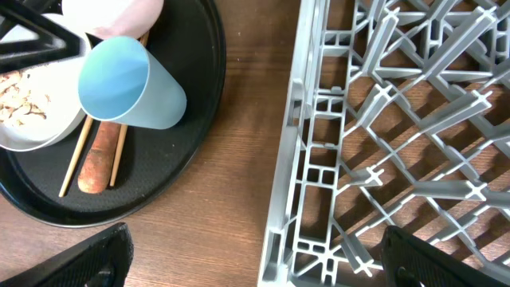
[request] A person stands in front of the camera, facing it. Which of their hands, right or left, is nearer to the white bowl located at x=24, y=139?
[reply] Right.
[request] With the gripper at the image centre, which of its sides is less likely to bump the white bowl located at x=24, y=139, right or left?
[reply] Right.
